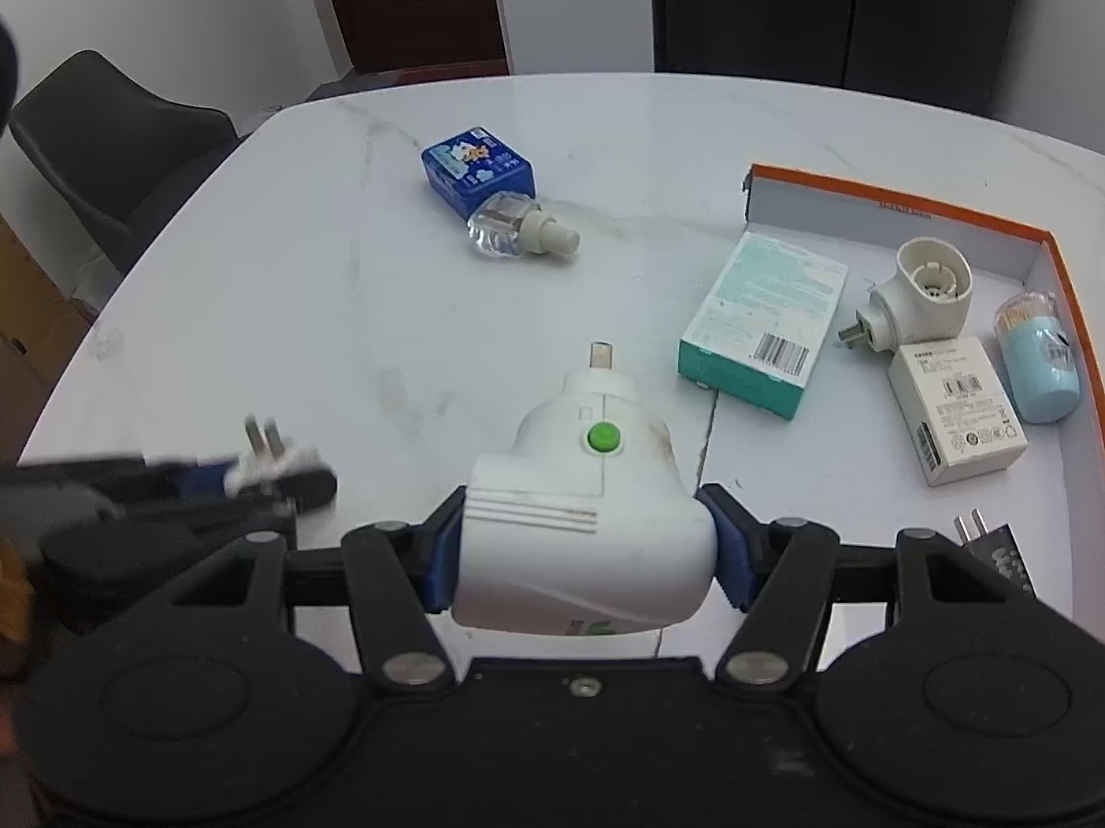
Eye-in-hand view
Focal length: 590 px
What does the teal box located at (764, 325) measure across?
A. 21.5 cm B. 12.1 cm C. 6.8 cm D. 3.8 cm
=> C
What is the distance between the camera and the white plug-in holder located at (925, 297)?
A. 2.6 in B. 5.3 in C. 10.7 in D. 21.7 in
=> C
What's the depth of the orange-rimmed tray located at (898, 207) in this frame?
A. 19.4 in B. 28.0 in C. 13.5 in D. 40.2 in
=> C
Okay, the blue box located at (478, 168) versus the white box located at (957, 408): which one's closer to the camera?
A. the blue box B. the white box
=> B
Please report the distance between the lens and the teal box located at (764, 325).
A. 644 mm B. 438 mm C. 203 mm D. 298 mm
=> D
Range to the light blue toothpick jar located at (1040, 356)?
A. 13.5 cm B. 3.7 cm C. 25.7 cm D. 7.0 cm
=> C
